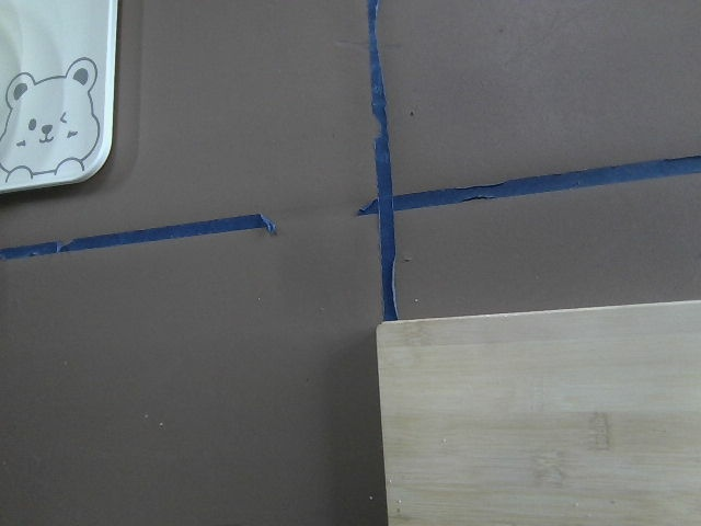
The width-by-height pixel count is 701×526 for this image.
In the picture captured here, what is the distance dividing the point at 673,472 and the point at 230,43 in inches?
15.40

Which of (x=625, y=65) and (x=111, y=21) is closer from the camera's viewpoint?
(x=625, y=65)

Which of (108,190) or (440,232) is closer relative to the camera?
(440,232)

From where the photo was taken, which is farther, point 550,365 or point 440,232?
point 440,232

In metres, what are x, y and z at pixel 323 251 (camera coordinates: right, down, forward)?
(-0.019, -0.007, 0.338)

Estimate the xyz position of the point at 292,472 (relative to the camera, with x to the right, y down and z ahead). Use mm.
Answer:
(-38, 136, 325)

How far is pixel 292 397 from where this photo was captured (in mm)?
332

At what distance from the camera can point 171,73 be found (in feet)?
1.30

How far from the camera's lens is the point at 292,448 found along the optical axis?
327 mm

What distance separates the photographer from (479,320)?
0.29 metres

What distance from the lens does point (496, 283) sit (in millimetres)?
301

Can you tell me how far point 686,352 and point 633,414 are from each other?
0.04 metres

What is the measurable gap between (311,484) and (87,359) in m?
0.20

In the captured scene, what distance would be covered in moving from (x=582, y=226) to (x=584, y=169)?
0.03 meters

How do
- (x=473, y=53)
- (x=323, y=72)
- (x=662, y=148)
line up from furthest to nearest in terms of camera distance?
(x=323, y=72)
(x=473, y=53)
(x=662, y=148)

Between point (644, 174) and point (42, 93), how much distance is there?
46.5cm

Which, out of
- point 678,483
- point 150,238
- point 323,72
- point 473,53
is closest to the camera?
point 678,483

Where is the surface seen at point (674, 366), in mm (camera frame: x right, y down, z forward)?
(163, 53, 256)

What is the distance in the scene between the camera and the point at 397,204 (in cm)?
32.7

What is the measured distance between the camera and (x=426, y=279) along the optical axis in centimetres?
31.4

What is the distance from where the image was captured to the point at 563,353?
272 millimetres

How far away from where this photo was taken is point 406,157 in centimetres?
32.8

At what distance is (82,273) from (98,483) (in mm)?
158
